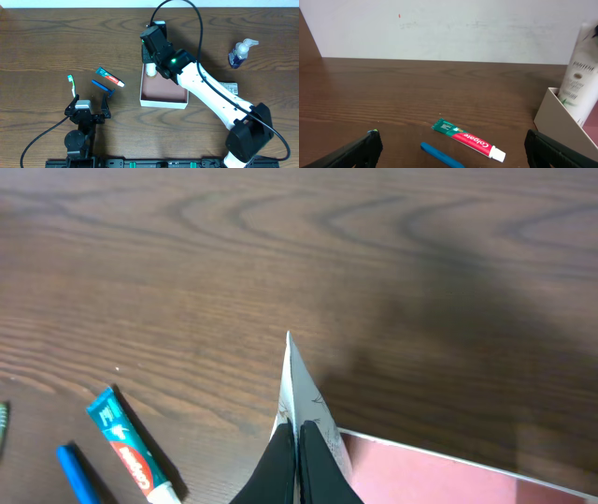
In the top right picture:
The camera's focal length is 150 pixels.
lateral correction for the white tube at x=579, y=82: right
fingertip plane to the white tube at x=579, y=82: 13.3 centimeters
